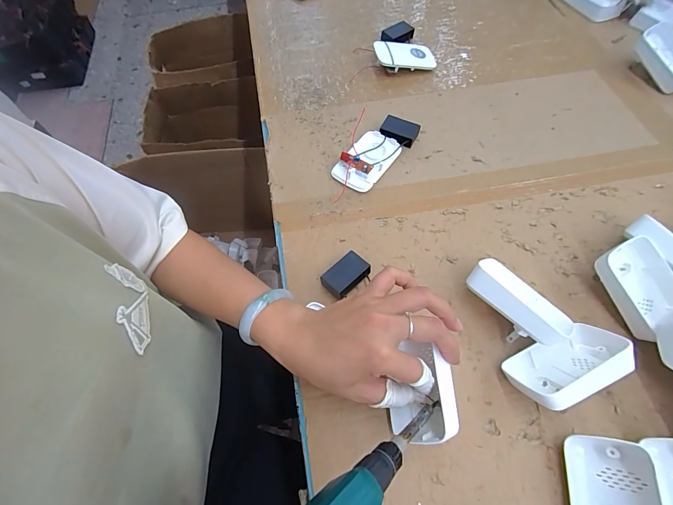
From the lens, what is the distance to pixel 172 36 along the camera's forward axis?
1218mm

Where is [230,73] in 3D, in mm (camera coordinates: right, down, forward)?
(-355, -595, 1093)

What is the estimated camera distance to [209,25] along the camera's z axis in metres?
1.224

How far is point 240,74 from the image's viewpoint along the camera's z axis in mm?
1089

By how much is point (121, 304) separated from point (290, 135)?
33.2cm

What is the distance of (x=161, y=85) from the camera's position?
1108 mm

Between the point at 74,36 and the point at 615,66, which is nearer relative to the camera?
the point at 615,66

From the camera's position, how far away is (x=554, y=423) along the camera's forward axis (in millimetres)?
320

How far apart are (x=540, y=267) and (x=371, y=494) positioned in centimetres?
30.4

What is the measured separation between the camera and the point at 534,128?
484 millimetres

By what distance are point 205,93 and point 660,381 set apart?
1.275 m

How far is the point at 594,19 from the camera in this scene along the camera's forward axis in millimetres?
605

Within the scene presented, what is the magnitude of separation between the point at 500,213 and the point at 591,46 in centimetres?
39.8

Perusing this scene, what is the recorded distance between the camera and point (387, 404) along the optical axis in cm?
28.3

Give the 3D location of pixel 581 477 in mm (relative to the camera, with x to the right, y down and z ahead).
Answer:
(203, 188, 302)

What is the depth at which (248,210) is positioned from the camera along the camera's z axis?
1.170 meters

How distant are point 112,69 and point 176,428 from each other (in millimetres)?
2128

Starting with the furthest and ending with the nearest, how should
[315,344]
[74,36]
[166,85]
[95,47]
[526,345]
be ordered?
[95,47], [74,36], [166,85], [526,345], [315,344]

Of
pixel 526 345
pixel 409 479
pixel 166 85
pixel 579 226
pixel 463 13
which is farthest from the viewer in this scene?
pixel 166 85

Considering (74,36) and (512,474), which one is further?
(74,36)

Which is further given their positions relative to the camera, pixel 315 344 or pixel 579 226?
pixel 579 226

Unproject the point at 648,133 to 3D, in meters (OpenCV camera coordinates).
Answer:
(0.422, -0.163, 0.485)

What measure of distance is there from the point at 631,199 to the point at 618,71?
255 millimetres
